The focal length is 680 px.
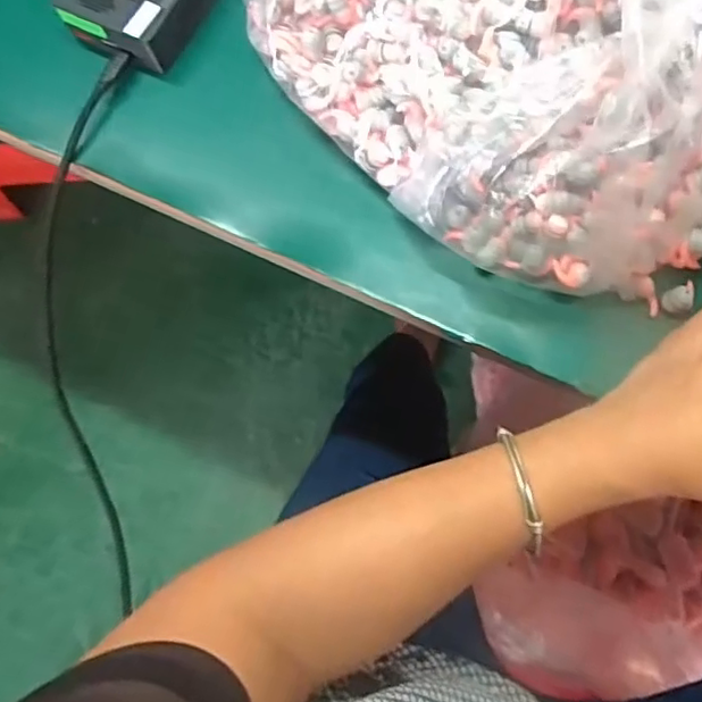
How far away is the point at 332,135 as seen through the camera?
0.391m

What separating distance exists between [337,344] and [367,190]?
0.719 m

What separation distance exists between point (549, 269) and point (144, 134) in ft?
0.839

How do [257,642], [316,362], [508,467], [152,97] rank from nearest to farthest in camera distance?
[257,642] → [508,467] → [152,97] → [316,362]

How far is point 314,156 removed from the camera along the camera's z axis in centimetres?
40.1

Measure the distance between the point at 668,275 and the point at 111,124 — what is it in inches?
13.60

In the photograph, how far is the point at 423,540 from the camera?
0.316 metres

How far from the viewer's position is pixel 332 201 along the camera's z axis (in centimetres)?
39.6

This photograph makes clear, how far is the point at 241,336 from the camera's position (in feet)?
3.753

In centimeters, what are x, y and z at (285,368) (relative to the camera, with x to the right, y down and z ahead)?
(-10.0, 2.3, 110.8)

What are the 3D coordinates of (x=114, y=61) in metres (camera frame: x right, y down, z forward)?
(-0.146, -0.180, 0.419)

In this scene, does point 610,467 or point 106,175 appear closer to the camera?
point 610,467

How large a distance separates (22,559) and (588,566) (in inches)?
32.78

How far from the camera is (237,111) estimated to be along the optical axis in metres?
0.416

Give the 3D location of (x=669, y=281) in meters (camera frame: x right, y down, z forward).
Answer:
(0.184, -0.040, 0.371)

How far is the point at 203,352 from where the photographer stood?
1136 millimetres

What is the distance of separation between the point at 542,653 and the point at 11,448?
0.914 metres

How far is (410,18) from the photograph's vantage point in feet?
1.179

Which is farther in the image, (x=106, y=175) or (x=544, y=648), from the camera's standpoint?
(x=544, y=648)

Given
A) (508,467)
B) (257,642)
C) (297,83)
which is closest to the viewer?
(257,642)

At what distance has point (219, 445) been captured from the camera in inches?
43.38

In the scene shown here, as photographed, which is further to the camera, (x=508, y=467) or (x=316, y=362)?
(x=316, y=362)

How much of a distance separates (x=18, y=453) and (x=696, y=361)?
3.623 feet
